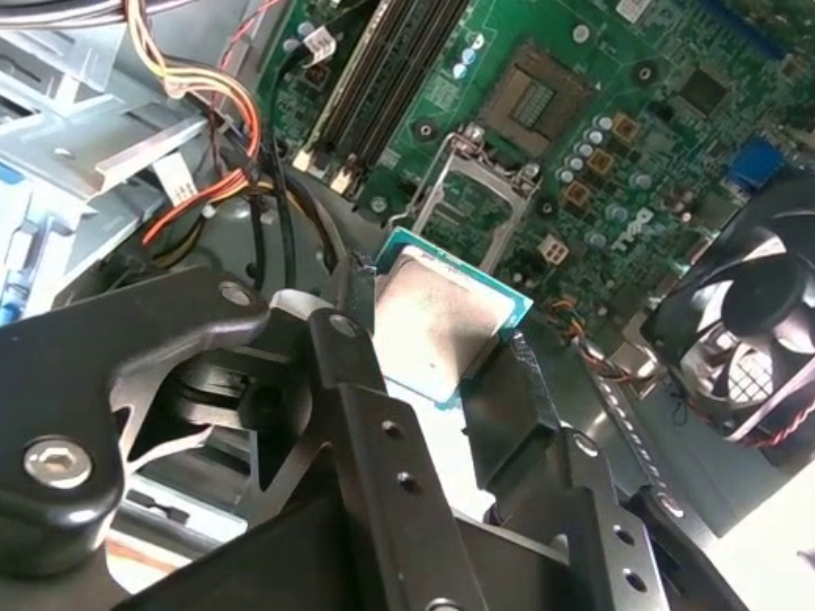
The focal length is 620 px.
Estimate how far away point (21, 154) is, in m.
0.179
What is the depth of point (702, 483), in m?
0.254
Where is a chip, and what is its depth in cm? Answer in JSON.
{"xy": [704, 91], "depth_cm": 29.5}
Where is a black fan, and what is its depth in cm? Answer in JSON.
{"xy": [781, 301], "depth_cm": 23.0}
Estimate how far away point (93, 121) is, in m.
0.228
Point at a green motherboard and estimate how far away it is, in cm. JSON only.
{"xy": [627, 102], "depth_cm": 29.8}
